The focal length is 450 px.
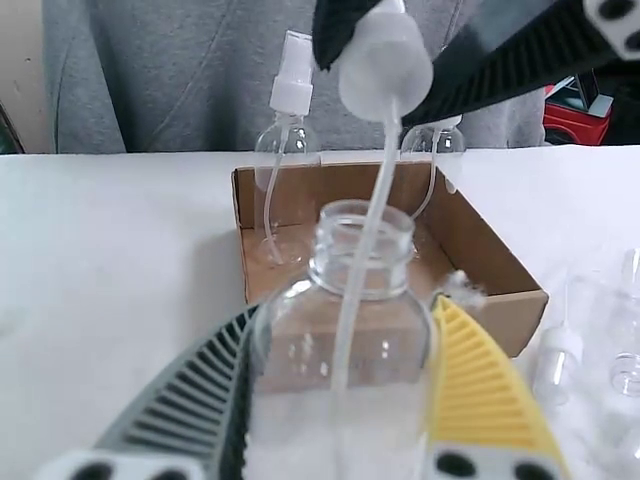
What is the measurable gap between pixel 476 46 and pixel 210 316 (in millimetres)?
255

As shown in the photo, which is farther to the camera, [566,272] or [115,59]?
[115,59]

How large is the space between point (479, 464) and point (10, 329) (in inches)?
13.08

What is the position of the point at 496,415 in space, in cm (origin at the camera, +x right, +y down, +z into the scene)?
(3.2, 3.2, 8.2)

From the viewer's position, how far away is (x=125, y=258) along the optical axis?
1.216 ft

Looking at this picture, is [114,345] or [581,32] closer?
[581,32]

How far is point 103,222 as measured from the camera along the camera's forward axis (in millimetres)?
414

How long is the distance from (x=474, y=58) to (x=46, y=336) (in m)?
0.308

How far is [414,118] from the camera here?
0.437 feet

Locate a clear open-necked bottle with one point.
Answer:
(361,250)

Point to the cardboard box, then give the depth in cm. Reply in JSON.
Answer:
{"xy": [480, 250], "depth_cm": 31.7}

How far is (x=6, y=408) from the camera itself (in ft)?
0.838

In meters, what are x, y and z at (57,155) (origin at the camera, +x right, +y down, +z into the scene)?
(-0.299, -0.097, 0.514)

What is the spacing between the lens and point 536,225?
0.390m

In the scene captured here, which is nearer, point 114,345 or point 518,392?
point 518,392

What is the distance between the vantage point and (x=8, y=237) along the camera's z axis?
0.393 m

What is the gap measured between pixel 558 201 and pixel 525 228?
69mm

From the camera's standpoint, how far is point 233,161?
0.507 meters

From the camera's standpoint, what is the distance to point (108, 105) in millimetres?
488
